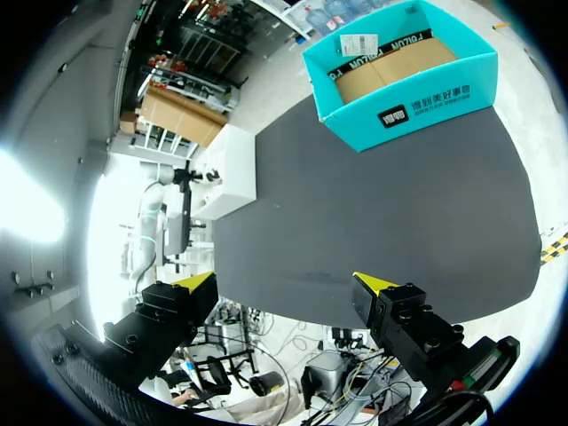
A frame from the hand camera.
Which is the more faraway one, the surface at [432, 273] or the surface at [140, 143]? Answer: the surface at [140, 143]
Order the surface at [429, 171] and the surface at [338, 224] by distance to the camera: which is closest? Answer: the surface at [429, 171]
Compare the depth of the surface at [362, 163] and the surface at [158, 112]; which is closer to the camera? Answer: the surface at [362, 163]
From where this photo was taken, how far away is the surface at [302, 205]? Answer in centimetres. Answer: 52.6 cm
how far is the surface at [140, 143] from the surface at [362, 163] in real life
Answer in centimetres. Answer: 578.7 cm
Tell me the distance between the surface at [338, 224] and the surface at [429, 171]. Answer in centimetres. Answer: 24.2 cm
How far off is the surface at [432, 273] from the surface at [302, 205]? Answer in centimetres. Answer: 37.8 cm
